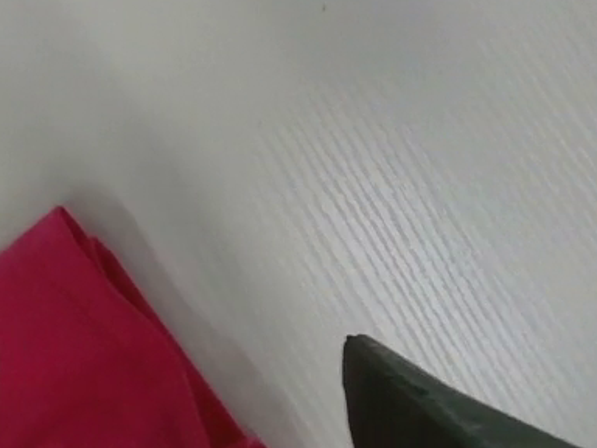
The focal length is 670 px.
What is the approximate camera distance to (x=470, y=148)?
0.722 ft

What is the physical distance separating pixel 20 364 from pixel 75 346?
0.02 meters

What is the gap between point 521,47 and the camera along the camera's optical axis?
8.72 inches

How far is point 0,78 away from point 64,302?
0.07 meters

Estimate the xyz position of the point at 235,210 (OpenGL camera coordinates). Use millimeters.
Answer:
(-20, 4, -213)

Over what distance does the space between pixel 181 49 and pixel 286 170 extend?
0.05m

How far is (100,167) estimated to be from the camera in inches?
8.23

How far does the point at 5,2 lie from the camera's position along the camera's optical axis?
20.6 centimetres

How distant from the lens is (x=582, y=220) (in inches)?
8.79

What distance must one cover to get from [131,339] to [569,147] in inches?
5.82

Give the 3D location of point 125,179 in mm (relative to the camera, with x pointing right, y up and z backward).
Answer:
(-55, 14, -210)

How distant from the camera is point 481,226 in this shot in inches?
8.68

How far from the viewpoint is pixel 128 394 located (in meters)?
0.20

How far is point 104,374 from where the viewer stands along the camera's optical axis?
206mm

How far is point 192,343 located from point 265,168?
60 mm

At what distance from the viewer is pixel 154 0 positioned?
211 millimetres

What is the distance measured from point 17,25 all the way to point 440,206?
5.74 inches

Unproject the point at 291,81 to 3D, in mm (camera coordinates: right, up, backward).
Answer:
(-3, 44, -215)
